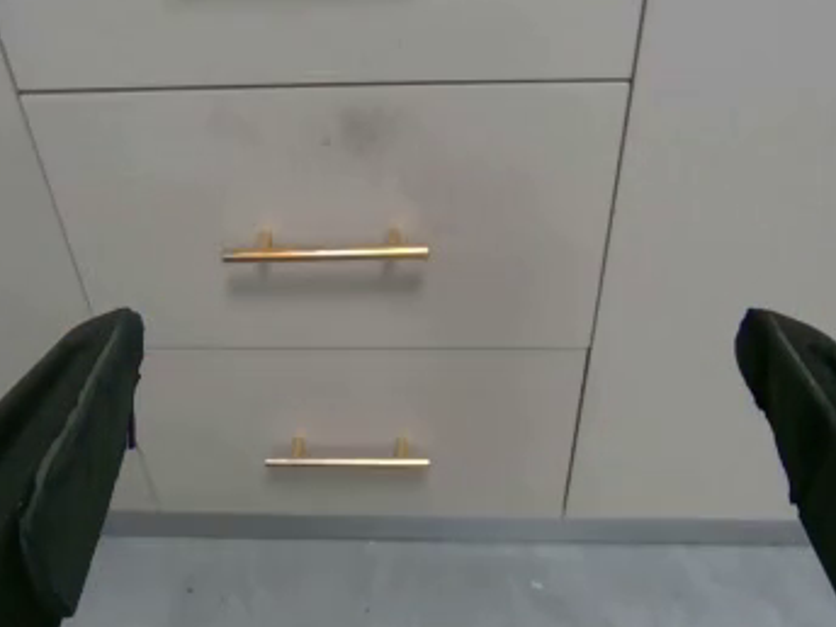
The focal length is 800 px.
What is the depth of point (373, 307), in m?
0.640
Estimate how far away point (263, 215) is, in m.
0.584
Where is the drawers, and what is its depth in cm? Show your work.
Pixel: (329, 181)
Edges: (69, 217), (603, 217)
Apparent span = 603 - 69 = 534 px
True span ≈ 39.5 cm
Distance = focal length * true span / apparent span = 800 * 39.5 / 534 = 59.2 cm
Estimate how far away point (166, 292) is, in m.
0.634
